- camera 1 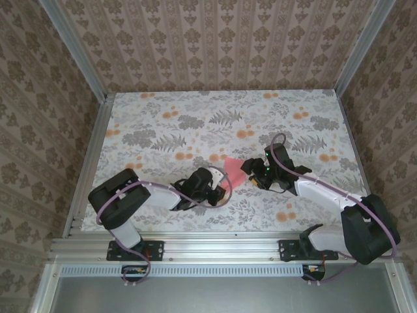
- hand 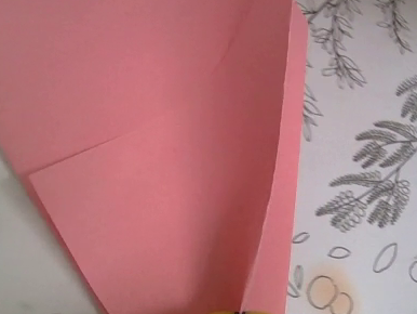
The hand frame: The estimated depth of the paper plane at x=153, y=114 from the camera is 110 millimeters.
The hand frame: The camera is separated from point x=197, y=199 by 104 millimeters.
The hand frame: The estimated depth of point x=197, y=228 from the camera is 102 millimeters.
